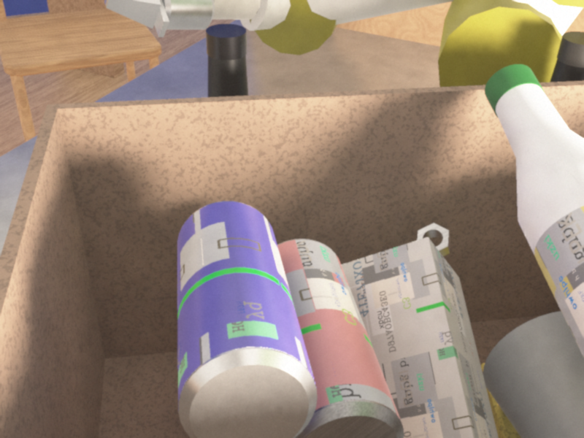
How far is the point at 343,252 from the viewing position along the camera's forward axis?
508 mm

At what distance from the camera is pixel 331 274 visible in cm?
36.0

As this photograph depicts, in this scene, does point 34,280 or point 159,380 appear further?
point 159,380

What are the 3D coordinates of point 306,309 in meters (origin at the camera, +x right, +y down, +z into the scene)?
(0.007, 0.044, 0.330)

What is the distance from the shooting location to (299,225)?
486 mm

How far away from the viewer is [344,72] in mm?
1022

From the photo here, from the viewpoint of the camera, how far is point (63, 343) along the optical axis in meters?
0.375

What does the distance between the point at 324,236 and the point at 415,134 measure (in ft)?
0.329

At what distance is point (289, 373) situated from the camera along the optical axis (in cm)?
24.6

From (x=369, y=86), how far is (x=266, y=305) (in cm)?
75.6

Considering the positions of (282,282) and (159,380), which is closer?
(282,282)

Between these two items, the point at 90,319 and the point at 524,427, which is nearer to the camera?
the point at 524,427

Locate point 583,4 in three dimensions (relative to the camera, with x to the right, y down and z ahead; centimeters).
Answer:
(23.1, -17.0, 53.0)

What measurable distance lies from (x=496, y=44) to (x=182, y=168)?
0.295m

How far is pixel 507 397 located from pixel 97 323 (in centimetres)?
29.5

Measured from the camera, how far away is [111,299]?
49.8 cm

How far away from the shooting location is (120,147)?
42.8cm

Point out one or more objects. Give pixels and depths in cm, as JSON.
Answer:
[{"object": "can", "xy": [238, 331], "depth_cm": 25.3}]
